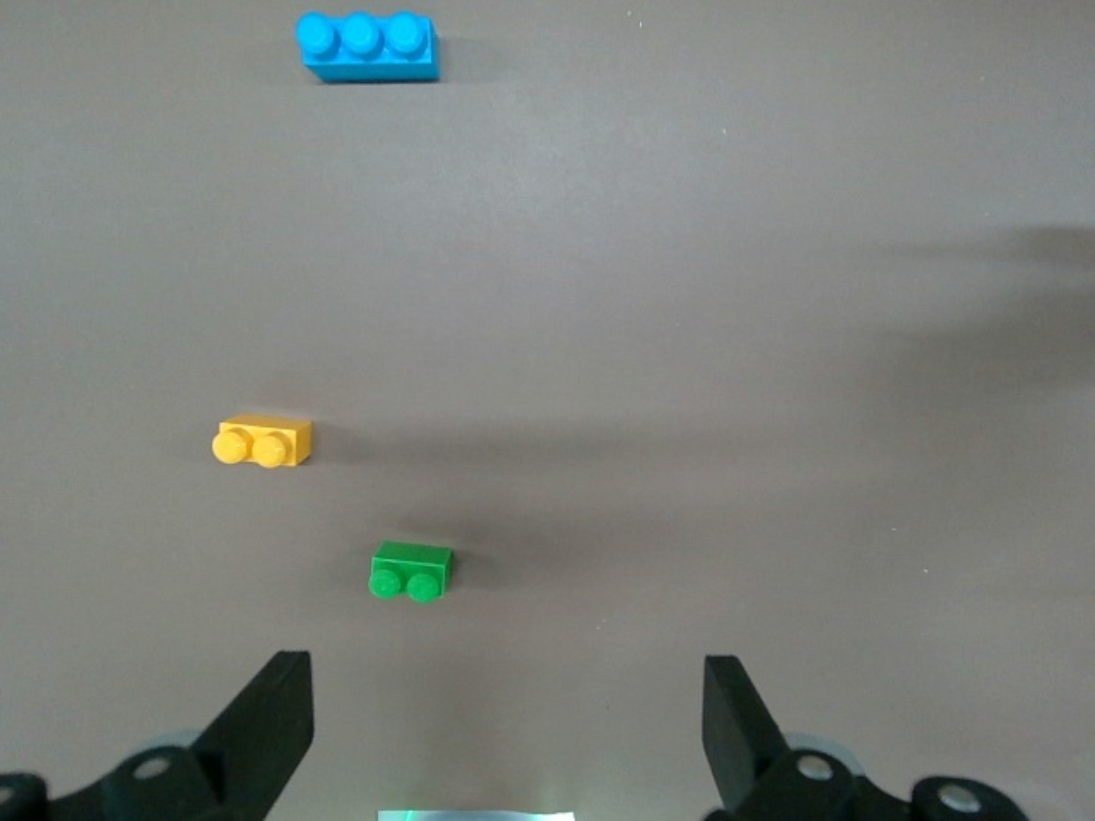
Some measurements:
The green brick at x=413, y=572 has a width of 0.069 m.
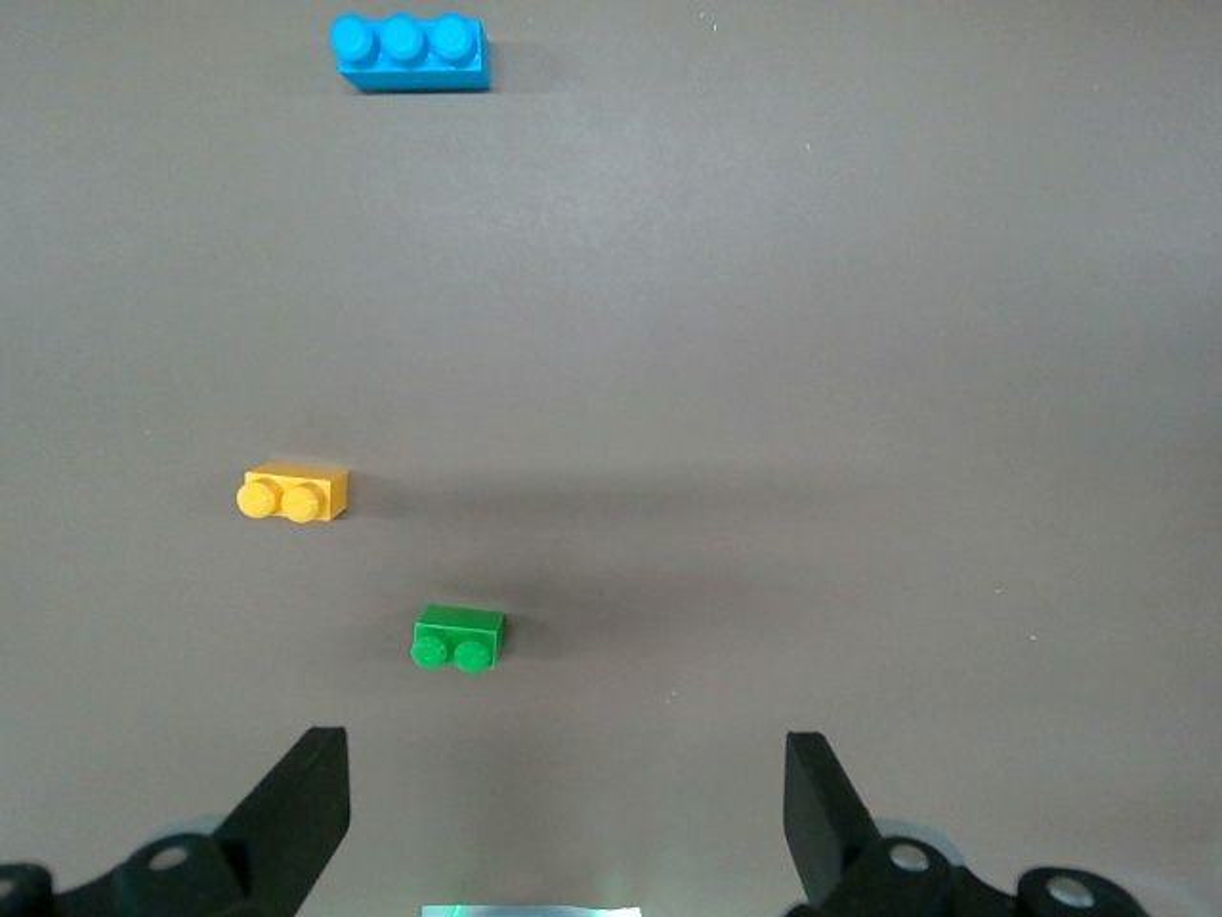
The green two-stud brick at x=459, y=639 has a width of 0.047 m.
